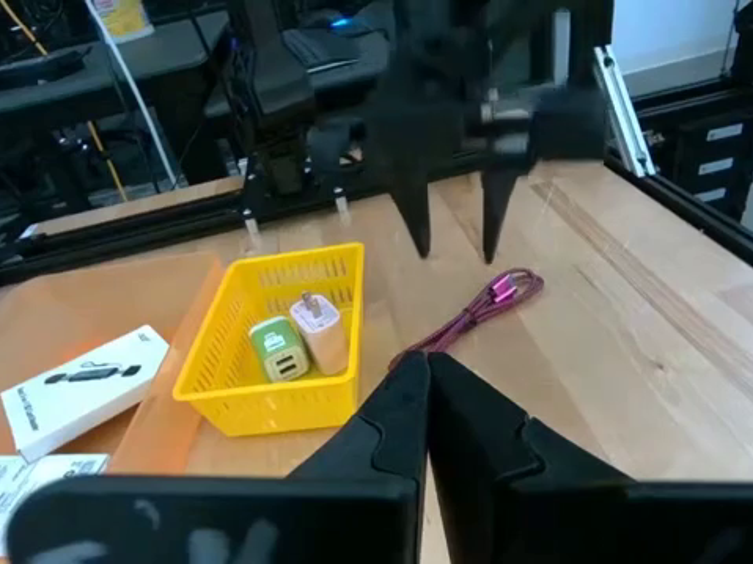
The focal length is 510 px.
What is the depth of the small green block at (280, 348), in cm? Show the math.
Real size: about 3.3 cm
Endpoints: (259, 358), (302, 340)
Size in the image = sqrt((302 - 259)^2 + (358 - 340)^2) = 47 px
Distance = focal length * real size / size in the image = 510 * 3.3 / 47 = 35.8 cm
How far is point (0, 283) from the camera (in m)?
0.585
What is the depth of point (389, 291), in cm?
44.5
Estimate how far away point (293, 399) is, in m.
0.304
